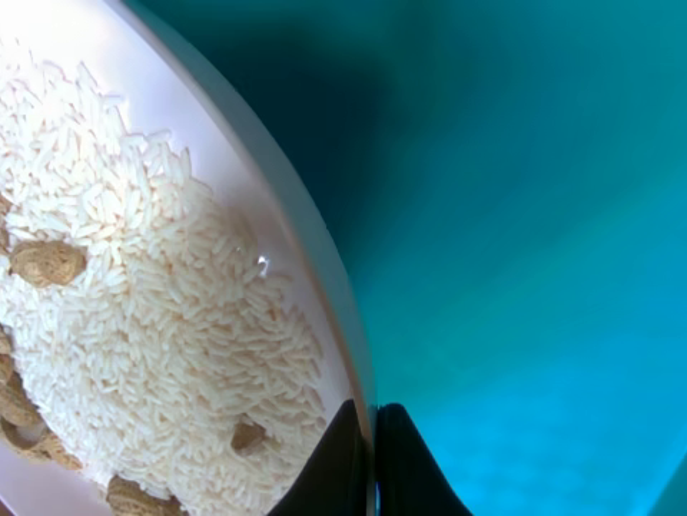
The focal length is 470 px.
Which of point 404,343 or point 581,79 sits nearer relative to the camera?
point 581,79

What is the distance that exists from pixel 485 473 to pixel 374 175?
0.448ft

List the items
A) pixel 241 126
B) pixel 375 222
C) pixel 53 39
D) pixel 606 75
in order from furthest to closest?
pixel 375 222 → pixel 606 75 → pixel 53 39 → pixel 241 126

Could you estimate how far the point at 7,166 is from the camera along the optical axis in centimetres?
11.0

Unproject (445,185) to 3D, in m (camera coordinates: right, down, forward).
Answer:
(0.032, -0.022, 0.143)

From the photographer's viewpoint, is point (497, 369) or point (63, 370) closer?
point (63, 370)

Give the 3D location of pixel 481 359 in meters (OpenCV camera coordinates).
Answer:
(0.051, 0.037, 0.168)

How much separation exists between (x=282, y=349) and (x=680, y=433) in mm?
163

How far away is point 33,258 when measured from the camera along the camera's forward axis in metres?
0.12

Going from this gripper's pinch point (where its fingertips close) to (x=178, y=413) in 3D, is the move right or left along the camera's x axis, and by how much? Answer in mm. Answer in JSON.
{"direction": "left", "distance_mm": 45}

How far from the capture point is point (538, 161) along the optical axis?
134mm

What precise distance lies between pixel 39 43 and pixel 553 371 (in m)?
0.17

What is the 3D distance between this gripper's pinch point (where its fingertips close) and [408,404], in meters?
0.10

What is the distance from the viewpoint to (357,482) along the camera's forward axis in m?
0.07

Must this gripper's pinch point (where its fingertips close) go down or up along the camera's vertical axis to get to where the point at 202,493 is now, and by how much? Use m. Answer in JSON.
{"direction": "down", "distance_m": 0.025}

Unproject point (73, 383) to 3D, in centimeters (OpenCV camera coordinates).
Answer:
(-7.1, 3.3, 12.7)

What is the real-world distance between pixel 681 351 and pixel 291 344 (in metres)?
0.14

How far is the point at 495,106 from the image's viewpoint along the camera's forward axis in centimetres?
13.0

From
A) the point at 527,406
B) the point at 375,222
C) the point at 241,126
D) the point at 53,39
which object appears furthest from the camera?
the point at 527,406

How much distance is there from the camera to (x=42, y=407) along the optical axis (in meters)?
0.14

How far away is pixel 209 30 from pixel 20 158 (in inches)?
2.44

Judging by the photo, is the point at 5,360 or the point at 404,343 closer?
the point at 5,360

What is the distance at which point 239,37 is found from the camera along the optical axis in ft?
0.45

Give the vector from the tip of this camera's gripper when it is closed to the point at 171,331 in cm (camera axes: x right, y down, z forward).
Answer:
(-4.4, -1.7, 1.2)

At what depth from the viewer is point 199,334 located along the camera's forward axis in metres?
0.10

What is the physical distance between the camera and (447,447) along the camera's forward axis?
19.1 cm

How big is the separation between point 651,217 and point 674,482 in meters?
0.12
